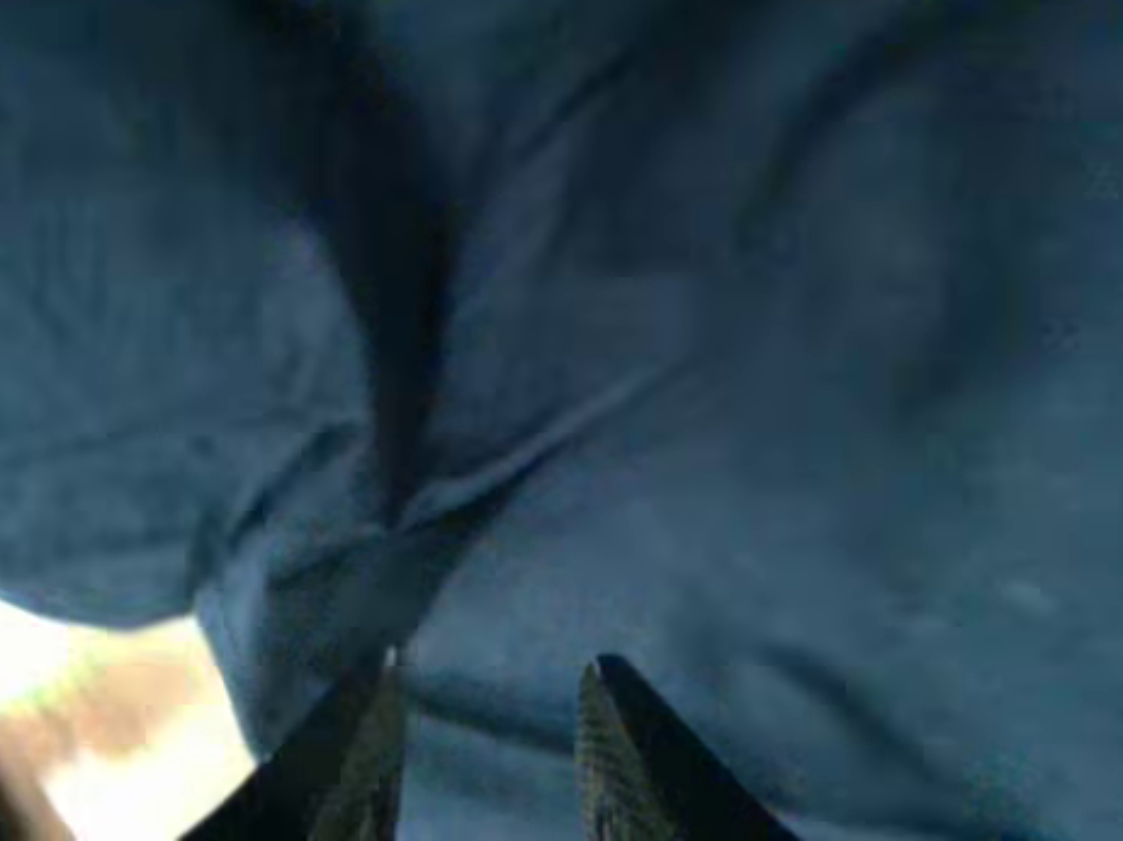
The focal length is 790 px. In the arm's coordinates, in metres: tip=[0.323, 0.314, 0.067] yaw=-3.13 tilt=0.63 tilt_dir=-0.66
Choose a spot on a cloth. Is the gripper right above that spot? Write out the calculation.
Cloth: at (514, 319)
Spot straight below the gripper: (678, 552)
Gap right in the image ≈ -0.037 m
Gap up in the image ≈ 0.048 m
Image right, in the arm's axes = (cos(yaw), sin(yaw)) = (cos(-3.13), sin(-3.13)) = (-1.000, -0.012)
Image up, in the arm's axes = (-sin(yaw), cos(yaw)) = (0.012, -1.000)
Move = gap right × image right + gap up × image up = -0.037 × (-1.000, -0.012) + 0.048 × (0.012, -1.000) = (0.038, -0.048) m
New position = tip + move = (0.323, 0.314) + (0.038, -0.048) = (0.361, 0.266) m
Length of the move = √(0.038² + (-0.048)²) = 0.061 m
Lined up (within 0.02 m)? 0.061 ≥ 0.02, so no
